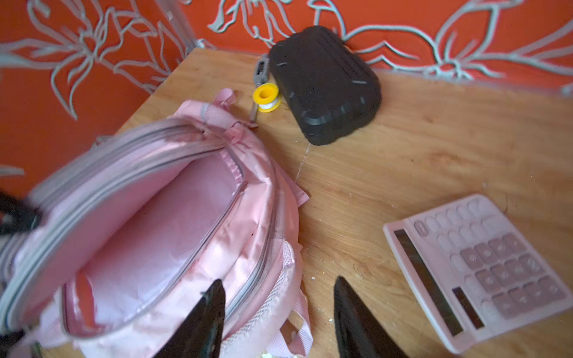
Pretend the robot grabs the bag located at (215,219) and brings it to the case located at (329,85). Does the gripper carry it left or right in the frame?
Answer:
right
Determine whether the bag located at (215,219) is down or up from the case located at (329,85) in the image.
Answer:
down
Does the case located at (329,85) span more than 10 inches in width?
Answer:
No
